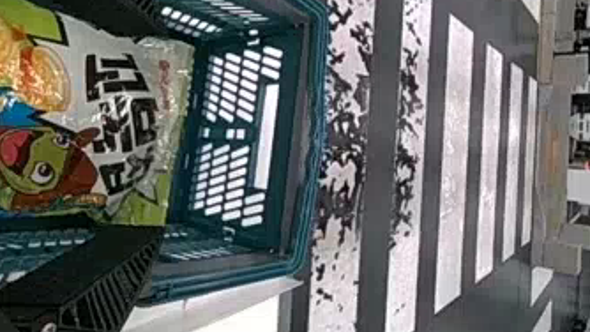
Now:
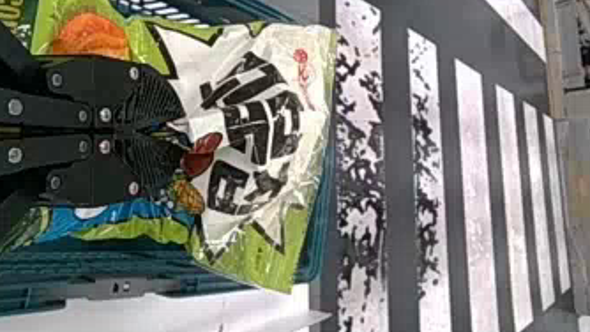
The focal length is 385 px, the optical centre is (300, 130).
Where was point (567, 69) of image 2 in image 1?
[559, 32]
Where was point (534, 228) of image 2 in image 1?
[505, 186]
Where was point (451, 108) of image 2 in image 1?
[440, 65]
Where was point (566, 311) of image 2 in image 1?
[522, 262]
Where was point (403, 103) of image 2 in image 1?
[393, 57]
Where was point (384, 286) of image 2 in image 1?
[357, 237]
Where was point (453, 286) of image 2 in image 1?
[423, 238]
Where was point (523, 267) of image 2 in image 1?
[490, 222]
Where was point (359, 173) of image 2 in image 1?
[342, 127]
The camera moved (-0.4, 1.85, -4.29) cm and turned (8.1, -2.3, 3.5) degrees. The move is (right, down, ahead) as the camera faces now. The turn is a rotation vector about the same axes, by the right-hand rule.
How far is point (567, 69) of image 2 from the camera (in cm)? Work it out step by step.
Match in image 1: (559, 32)
Lens distortion: small
With the camera's turn undone = (559, 32) rotated by (-8.1, 2.3, -3.5) degrees = (569, 70)
Parallax in x = 569 - 567 = 2 px, too small to triangulate
Estimated depth: about 579.1 cm
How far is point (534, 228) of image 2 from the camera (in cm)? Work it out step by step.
Match in image 1: (505, 186)
Lens distortion: small
With the camera's turn undone = (505, 186) rotated by (-8.1, 2.3, -3.5) degrees = (537, 231)
Parallax in x = 537 - 534 = 3 px, too small to triangulate
Estimated depth: about 405.5 cm
